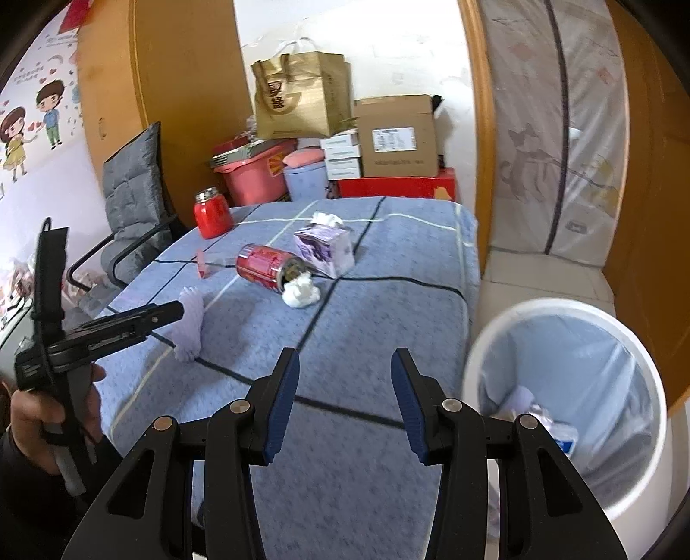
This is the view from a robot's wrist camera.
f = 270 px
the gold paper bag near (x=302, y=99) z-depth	26 inches.
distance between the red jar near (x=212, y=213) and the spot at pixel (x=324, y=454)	20 inches.
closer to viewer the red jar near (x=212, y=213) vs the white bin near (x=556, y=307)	The white bin.
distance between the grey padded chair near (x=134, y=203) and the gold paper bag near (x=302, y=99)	24 inches.
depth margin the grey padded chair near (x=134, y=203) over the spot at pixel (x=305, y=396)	15 inches.
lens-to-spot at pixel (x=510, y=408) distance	10 inches.
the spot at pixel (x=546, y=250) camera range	43 inches.
